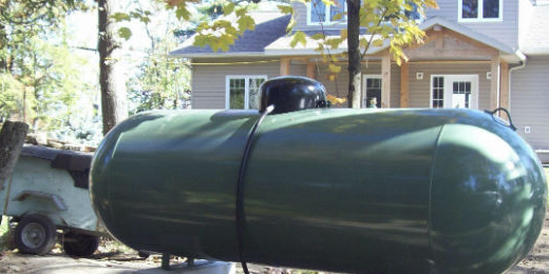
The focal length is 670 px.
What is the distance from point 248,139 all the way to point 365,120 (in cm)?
85

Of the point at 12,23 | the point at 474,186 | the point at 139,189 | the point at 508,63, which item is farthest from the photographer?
the point at 508,63

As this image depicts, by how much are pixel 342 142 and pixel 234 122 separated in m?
1.00

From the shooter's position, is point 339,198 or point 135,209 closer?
point 339,198

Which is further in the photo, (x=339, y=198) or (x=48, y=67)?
(x=48, y=67)

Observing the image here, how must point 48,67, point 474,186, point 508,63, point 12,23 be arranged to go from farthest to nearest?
1. point 48,67
2. point 508,63
3. point 12,23
4. point 474,186

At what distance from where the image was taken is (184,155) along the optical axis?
16.3ft

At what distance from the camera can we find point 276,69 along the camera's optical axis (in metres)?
21.8

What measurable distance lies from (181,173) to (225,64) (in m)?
17.4

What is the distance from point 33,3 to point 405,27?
16.7ft

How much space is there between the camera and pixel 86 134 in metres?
27.8

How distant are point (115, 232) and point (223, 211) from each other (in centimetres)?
115

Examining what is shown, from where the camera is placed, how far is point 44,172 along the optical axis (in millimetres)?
8757

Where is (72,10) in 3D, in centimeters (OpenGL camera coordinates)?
(-293, 184, -964)

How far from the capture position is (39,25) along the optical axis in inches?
418

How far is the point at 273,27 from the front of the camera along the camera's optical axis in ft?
74.0

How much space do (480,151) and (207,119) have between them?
6.95 feet

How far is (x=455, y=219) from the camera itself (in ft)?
13.2

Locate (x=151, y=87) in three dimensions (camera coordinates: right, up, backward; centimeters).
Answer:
(-628, 250, -3413)

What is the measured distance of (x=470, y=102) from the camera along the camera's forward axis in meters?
20.6

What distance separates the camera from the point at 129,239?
5398 millimetres

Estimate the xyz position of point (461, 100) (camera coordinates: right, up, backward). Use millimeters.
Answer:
(5685, 1109, -20672)

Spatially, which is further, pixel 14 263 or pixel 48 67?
pixel 48 67
